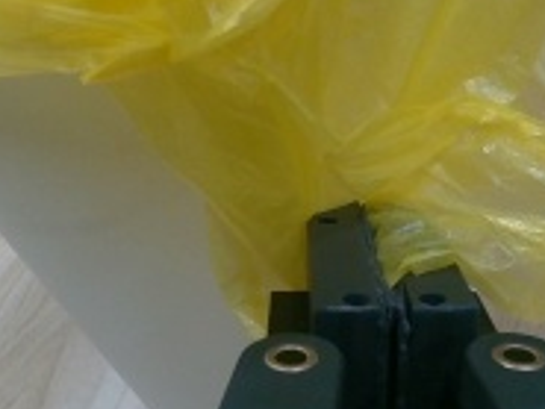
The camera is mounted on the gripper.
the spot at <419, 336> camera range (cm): 8.2
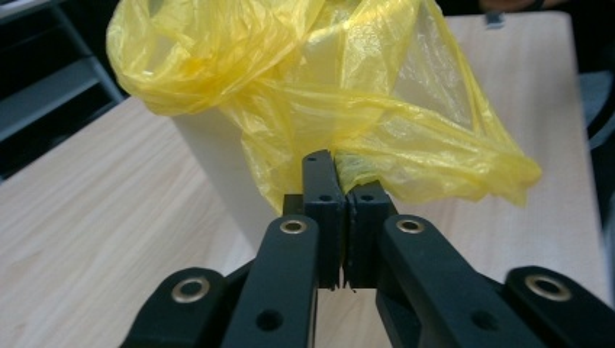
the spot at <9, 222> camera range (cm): 33.5
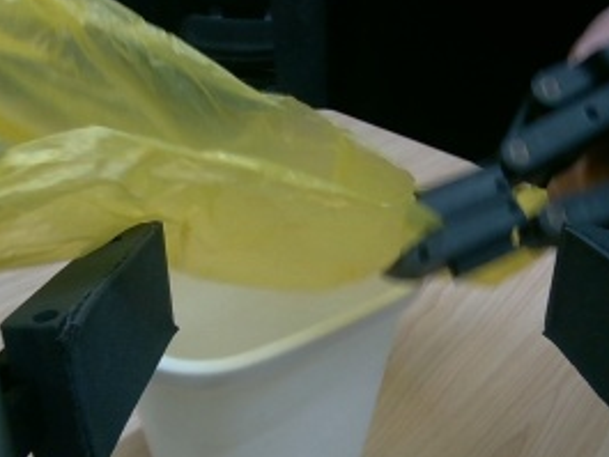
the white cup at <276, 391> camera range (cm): 18.4
